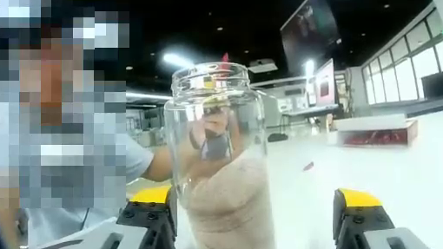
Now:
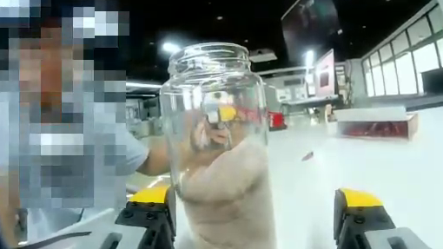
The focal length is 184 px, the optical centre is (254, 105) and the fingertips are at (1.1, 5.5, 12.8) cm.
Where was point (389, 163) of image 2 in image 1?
[388, 171]
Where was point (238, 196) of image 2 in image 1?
[239, 206]
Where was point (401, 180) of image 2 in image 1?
[400, 187]
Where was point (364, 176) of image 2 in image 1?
[363, 185]
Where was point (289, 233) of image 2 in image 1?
[290, 242]
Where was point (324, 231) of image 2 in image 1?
[323, 240]
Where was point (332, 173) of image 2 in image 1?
[332, 182]
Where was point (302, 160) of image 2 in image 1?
[303, 170]
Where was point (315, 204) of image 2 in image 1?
[315, 213]
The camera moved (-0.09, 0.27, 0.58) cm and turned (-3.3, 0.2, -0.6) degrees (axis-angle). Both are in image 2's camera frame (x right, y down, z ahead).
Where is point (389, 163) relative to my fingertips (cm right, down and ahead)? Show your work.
Match in image 1: (388, 171)
Lens distortion: too large to triangulate
Estimated depth ≈ 24.8 cm
Right of the camera ≈ 23.8 cm
Down from the camera ≈ 10.3 cm
From the fingertips = (right, down, depth) - fingertips = (23.8, 10.3, 24.8) - (1.1, 5.5, 12.8) = (22.7, 4.8, 12.0) cm
Between the fingers? no
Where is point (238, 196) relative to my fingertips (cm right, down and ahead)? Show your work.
Match in image 1: (239, 206)
Lens distortion: too large to triangulate
Estimated depth ≈ 10.1 cm
Right of the camera ≈ -1.0 cm
Down from the camera ≈ 5.5 cm
From the fingertips = (right, down, depth) - fingertips = (-1.0, 5.5, 10.1) - (1.1, 5.5, 12.8) = (-2.1, 0.0, -2.7) cm
Between the fingers? maybe
